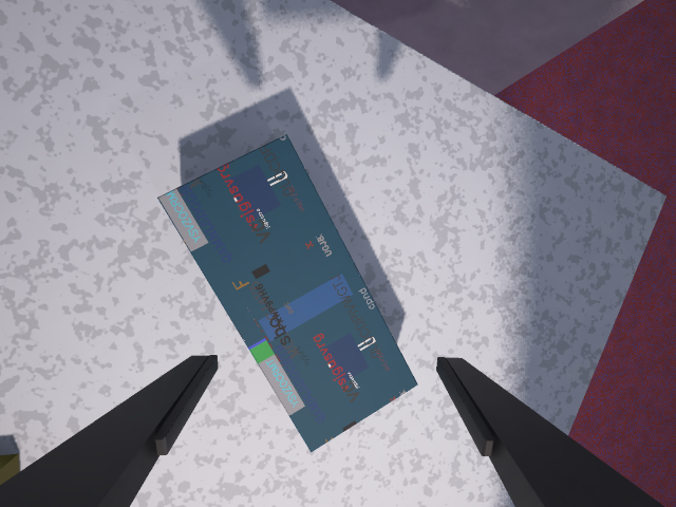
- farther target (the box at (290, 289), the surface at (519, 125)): the surface at (519, 125)
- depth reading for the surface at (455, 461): 281 mm
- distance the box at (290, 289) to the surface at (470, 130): 194 mm
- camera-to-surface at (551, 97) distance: 1295 mm
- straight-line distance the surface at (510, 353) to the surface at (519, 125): 195 mm
